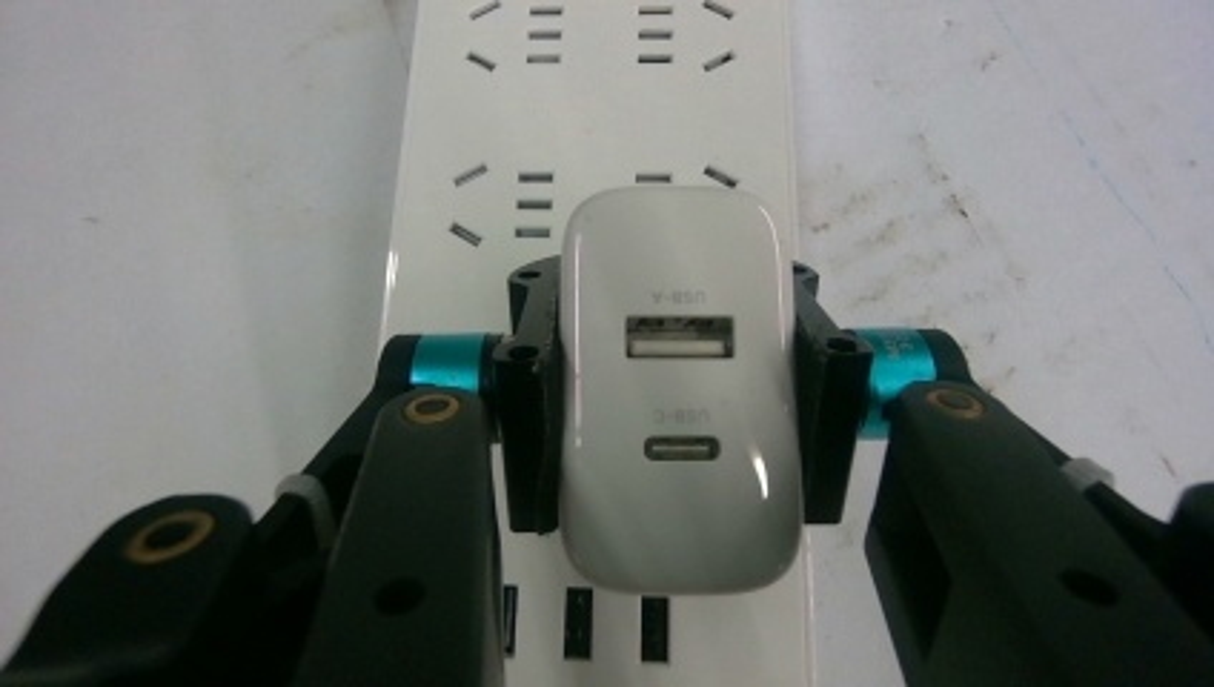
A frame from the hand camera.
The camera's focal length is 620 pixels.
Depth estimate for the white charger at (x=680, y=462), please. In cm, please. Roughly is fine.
9 cm
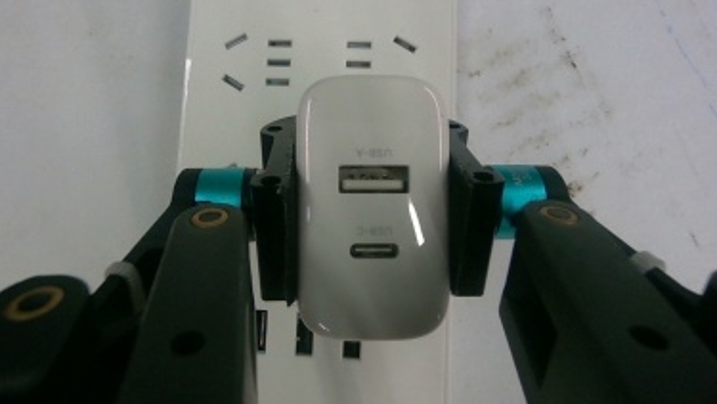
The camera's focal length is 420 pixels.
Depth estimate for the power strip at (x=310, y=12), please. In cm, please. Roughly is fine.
13 cm
